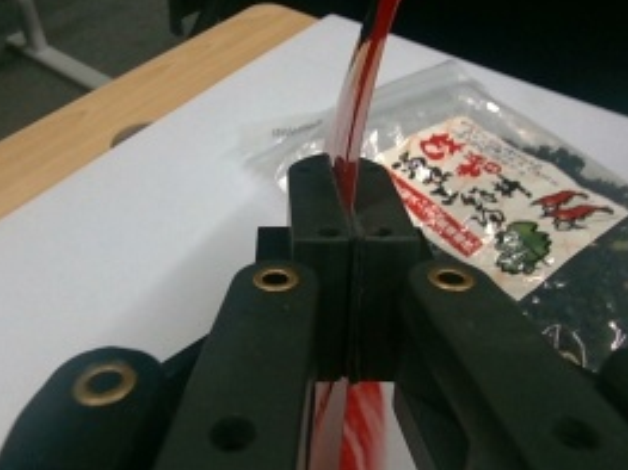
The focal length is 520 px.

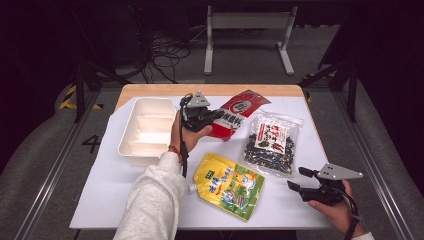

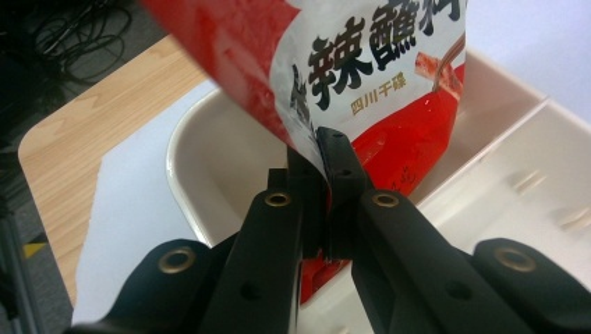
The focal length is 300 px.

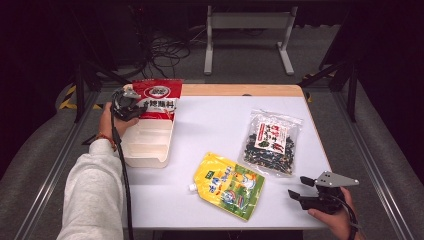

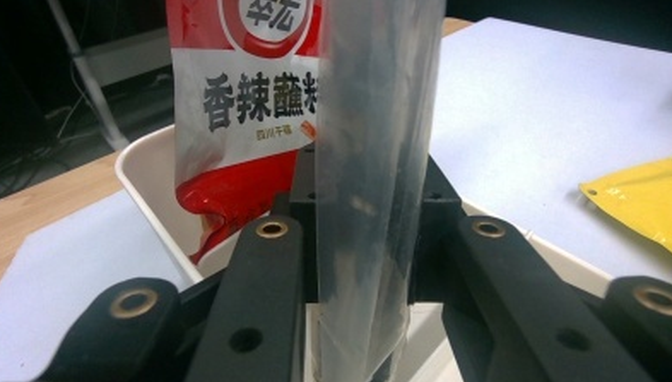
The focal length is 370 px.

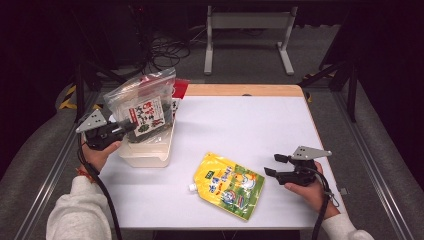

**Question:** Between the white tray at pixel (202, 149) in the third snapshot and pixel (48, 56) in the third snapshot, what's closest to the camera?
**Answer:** the white tray at pixel (202, 149) in the third snapshot

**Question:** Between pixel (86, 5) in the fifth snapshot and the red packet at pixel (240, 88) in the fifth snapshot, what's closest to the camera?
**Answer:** the red packet at pixel (240, 88) in the fifth snapshot

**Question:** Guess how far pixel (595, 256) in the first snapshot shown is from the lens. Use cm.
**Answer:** 26.5 cm

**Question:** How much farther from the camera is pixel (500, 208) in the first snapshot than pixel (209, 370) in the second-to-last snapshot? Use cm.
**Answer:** 23.9 cm

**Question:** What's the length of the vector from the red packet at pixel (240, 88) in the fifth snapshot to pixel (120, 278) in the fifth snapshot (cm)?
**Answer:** 15.6 cm

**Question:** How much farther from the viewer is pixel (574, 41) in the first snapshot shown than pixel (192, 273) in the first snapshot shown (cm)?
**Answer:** 17.7 cm

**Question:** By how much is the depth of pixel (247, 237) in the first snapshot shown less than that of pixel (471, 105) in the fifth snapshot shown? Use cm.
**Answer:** 10.9 cm

